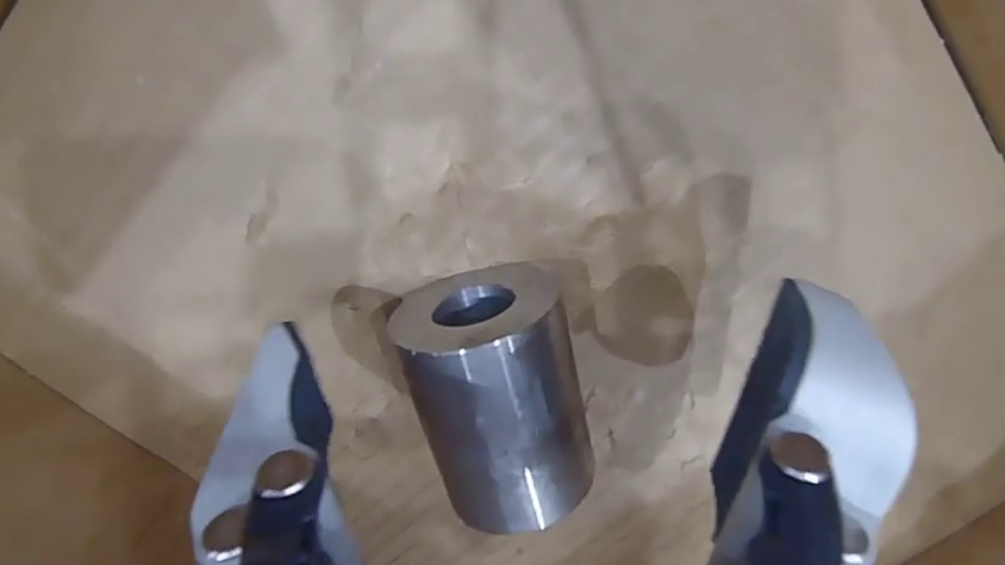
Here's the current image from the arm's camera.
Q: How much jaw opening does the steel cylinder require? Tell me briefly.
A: For the steel cylinder, the width is 0.035 metres.
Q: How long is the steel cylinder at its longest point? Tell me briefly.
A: Tip to tip, the steel cylinder measures about 0.061 metres.
